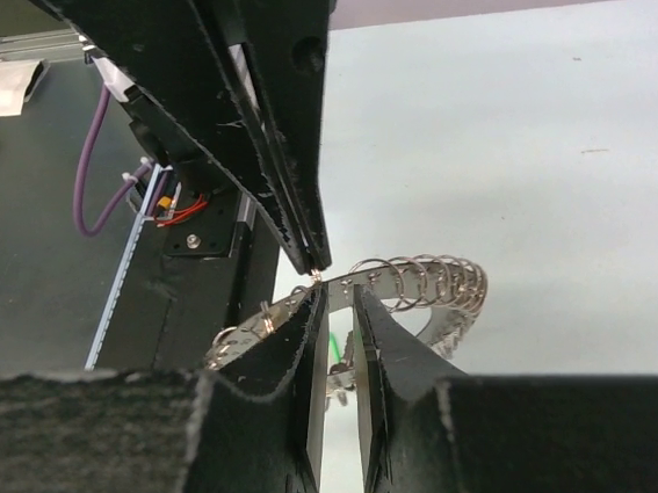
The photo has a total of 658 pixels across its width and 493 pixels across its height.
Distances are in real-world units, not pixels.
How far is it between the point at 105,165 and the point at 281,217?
1.678 feet

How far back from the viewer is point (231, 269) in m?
0.449

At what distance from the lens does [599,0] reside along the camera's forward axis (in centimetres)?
59.7

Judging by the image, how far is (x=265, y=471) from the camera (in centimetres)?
5.8

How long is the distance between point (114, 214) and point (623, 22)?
25.41 inches

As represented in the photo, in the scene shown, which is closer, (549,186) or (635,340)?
(635,340)

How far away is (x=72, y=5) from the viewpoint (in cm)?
7.8

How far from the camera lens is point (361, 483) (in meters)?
0.335

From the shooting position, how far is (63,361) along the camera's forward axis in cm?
43.5

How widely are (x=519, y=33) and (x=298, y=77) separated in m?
0.560

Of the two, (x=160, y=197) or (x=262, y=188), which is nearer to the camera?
(x=262, y=188)

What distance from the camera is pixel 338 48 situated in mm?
602

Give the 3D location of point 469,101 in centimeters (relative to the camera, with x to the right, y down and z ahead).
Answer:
(16.0, -16.5, 50.9)

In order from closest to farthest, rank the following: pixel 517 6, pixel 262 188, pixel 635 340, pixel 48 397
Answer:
pixel 48 397
pixel 262 188
pixel 635 340
pixel 517 6

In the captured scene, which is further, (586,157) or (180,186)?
(180,186)

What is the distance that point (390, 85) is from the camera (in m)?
0.547

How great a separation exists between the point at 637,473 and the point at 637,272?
0.422m

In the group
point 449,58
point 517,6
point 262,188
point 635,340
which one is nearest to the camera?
point 262,188

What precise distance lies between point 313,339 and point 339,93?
1.644 ft

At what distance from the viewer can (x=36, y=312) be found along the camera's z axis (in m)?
0.470

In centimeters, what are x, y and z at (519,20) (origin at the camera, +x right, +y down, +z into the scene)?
(24.4, -29.0, 56.6)

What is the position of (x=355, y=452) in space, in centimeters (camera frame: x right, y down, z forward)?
(2.1, 15.8, 34.6)

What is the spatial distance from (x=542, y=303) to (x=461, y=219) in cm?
10.7
